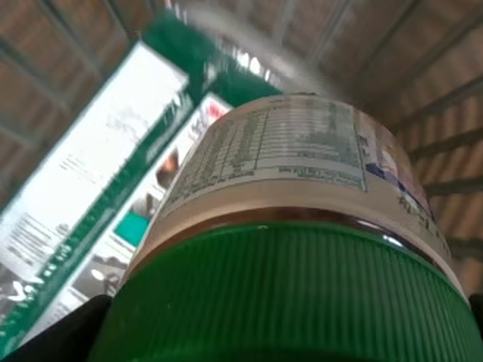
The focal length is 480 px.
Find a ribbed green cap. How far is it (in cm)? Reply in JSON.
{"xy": [284, 318], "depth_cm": 6.0}
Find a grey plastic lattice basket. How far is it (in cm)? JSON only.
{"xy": [463, 8], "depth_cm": 25.5}
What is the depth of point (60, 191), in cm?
36.2
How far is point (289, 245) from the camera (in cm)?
7.1
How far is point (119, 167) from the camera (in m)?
0.370
